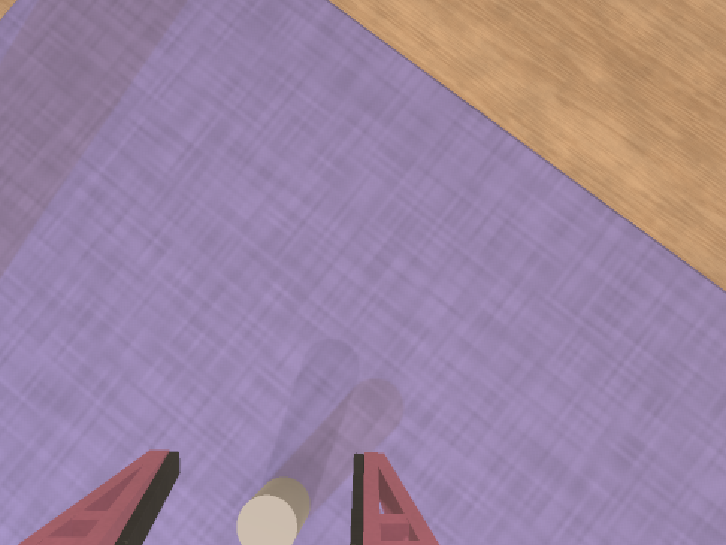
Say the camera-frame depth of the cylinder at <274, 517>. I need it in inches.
about 15 in

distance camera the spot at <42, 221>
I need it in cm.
about 45 cm

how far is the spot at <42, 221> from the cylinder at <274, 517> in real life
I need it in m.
about 0.25 m

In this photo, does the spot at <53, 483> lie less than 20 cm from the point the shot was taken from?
no

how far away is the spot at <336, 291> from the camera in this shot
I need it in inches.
about 17 in

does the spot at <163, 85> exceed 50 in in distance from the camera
no

